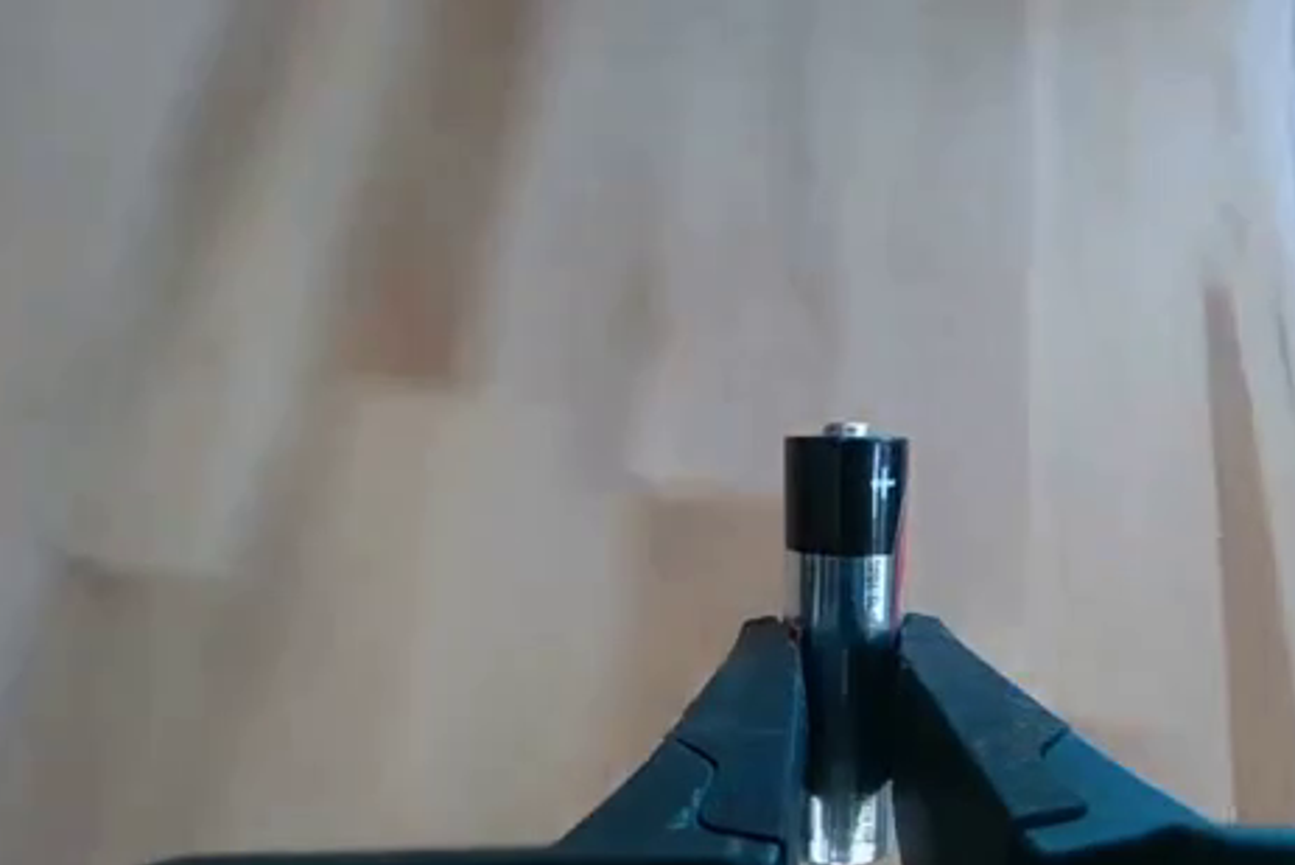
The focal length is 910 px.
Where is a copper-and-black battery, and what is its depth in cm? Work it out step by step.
Location: (846, 460)
Endpoints: (798, 645), (896, 645)
Size in the image = 896 - 798 = 98 px
Real size ~ 1.1 cm
Distance from the camera = focal length * real size / size in the image = 910 * 1.1 / 98 = 10.2 cm
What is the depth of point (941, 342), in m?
0.220
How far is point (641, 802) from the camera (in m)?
0.064
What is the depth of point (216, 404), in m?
0.211
